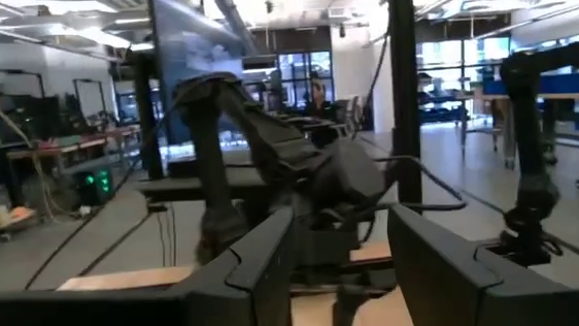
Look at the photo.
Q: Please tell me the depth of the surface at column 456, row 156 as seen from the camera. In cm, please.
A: Around 507.1 centimeters.
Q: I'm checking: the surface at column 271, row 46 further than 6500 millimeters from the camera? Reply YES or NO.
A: NO
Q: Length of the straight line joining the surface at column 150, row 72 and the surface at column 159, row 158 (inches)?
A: That's roughly 10.6 inches.
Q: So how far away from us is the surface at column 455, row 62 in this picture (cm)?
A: Approximately 507.9 centimeters.
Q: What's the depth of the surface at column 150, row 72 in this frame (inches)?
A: 41.2 inches or so.
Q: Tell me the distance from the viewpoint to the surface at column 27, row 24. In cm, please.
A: That's 468.6 centimeters.
